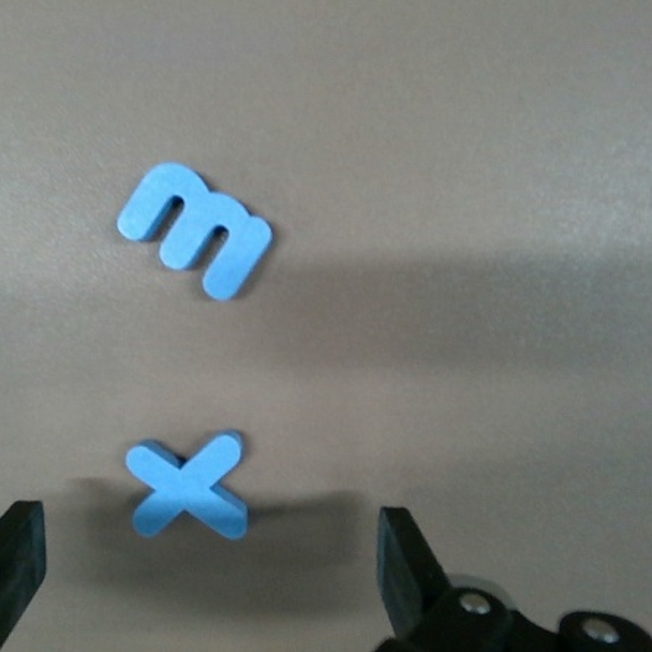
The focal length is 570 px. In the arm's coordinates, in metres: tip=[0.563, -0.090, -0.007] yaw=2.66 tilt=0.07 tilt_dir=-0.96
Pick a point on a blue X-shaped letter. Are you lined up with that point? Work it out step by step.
Blue X-shaped letter: pixel (182, 487)
Going straight down, the gripper lands at: (212, 533)
Gap right in the picture ≈ -0.007 m
Gap up in the picture ≈ 0.017 m
Picture right, in the arm's axes = (cos(yaw), sin(yaw)) = (cos(2.66), sin(2.66)) = (-0.886, 0.463)
Picture up, in the arm's axes = (-sin(yaw), cos(yaw)) = (-0.463, -0.886)
Move = gap right × picture right + gap up × picture up = -0.007 × (-0.886, 0.463) + 0.017 × (-0.463, -0.886) = (-0.002, -0.018) m
New position = tip + move = (0.563, -0.090) + (-0.002, -0.018) = (0.561, -0.108) m
Distance to move = √((-0.002)² + (-0.018)²) = 0.018 m
Lined up (within 0.02 m)? 0.018 < 0.02, so yes
